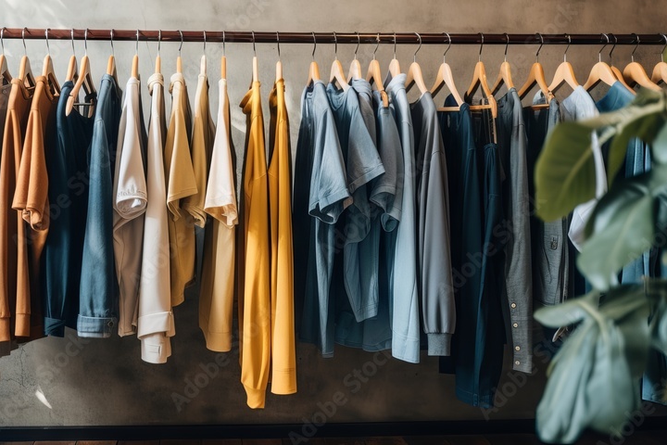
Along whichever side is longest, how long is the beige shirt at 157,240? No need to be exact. About 27 in, I think.
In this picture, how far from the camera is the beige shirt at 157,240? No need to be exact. Roughly 62 in from the viewpoint.
